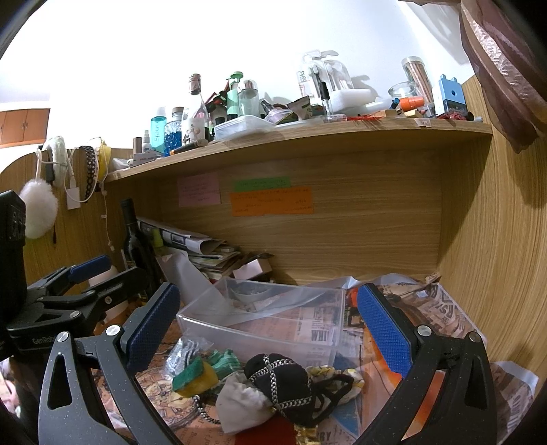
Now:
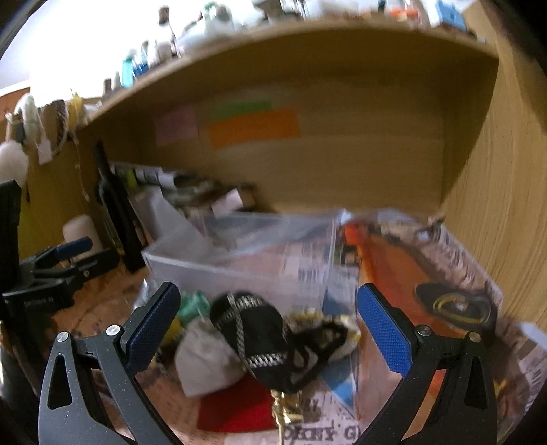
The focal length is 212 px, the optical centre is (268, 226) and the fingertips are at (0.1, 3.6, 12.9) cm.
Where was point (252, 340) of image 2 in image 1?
[284, 390]
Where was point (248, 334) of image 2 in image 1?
[280, 385]
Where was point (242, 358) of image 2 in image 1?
[275, 403]
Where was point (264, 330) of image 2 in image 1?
[293, 381]
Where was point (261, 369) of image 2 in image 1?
[290, 409]
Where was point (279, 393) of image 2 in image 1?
[301, 427]
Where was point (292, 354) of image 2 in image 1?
[314, 398]
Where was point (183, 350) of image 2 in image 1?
[223, 398]
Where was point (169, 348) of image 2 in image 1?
[205, 394]
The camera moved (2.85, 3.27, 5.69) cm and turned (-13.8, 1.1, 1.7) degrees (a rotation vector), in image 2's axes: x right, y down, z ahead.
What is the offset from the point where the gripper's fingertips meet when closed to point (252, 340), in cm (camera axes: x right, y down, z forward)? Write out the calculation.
Same point in image 1: (284, 390)
Lens distortion: too large to triangulate
Estimated depth ≈ 14.3 cm
Right of the camera ≈ -1.2 cm
Down from the camera ≈ 8.6 cm
Offset = (right, down, depth) − fingertips = (-1.2, 8.6, 14.3) − (0.1, 3.6, 12.9) = (-1.3, 5.0, 1.4) cm
Between the fingers? no
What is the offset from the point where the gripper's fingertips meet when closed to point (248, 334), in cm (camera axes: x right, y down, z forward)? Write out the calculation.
Same point in image 1: (280, 385)
Lens distortion: too large to triangulate
Estimated depth ≈ 14.8 cm
Right of the camera ≈ -1.6 cm
Down from the camera ≈ 8.4 cm
Offset = (right, down, depth) − fingertips = (-1.6, 8.4, 14.8) − (0.1, 3.6, 12.9) = (-1.7, 4.8, 1.9) cm
Between the fingers? no
